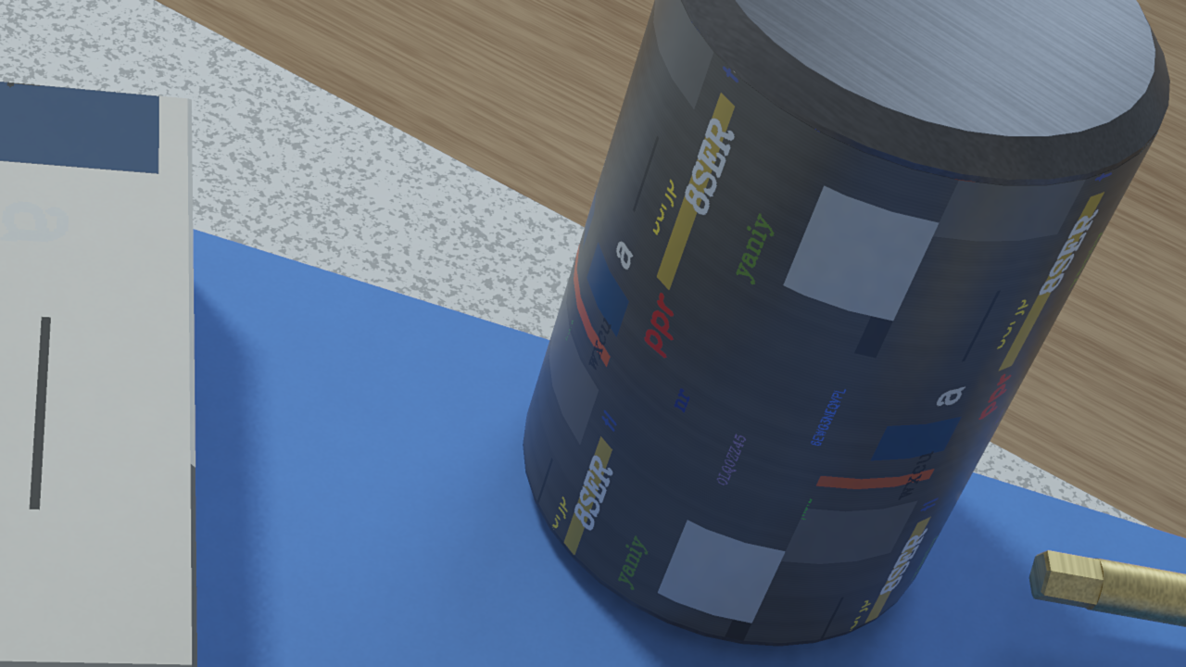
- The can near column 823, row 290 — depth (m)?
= 0.280
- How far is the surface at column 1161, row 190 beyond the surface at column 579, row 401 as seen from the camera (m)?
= 1.405
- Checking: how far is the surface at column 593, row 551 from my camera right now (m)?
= 0.333
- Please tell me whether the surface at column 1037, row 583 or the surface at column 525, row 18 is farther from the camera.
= surface at column 525, row 18
